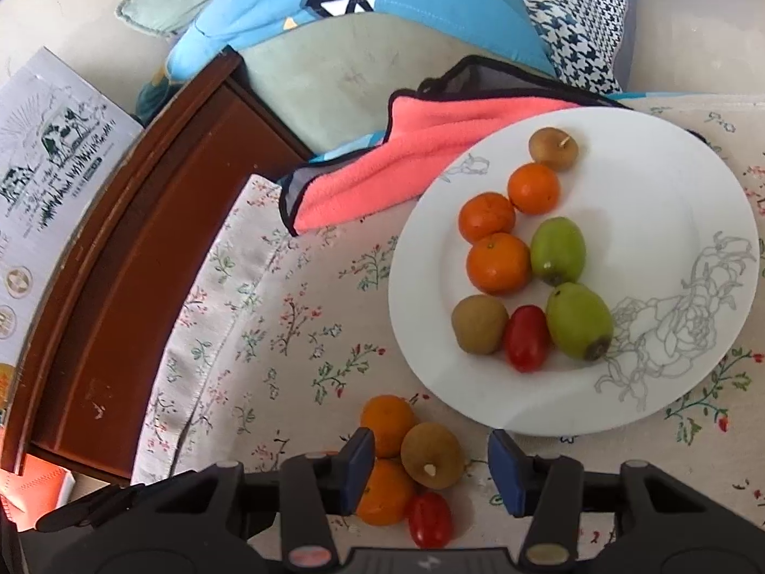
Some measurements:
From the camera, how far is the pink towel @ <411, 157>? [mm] about 277 millimeters
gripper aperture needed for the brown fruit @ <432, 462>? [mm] about 31 millimeters
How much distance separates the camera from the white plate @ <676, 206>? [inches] about 6.6 inches
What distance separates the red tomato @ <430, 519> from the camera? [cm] about 16.4 centimeters
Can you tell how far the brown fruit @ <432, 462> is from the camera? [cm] about 16.8 centimeters
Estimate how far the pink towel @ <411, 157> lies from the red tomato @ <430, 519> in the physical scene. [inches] about 9.5 inches
